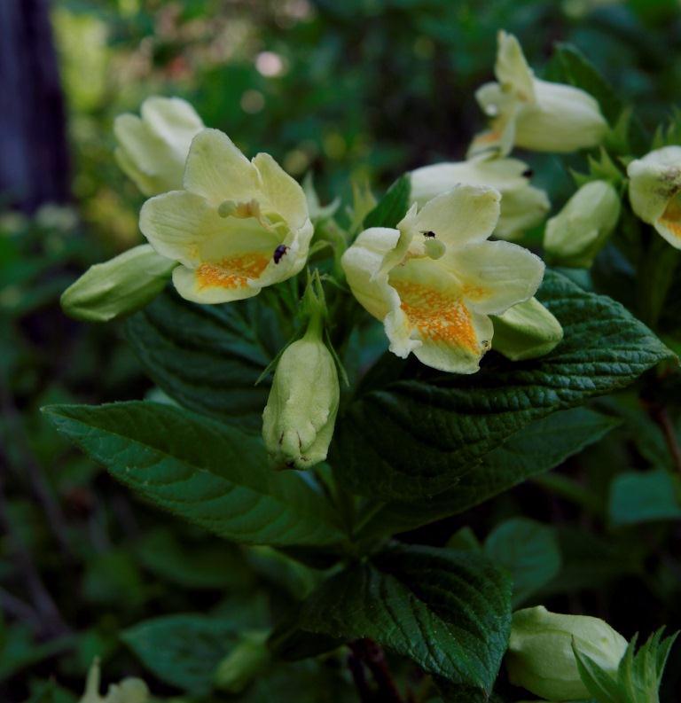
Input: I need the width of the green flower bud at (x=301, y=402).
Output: 1.0 cm.
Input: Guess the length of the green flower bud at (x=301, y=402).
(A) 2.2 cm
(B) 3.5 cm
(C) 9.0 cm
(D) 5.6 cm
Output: A
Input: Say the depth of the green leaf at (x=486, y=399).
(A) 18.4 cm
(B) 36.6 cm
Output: A
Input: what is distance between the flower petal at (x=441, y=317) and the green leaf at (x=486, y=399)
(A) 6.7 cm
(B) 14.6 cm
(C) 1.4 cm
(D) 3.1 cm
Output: C
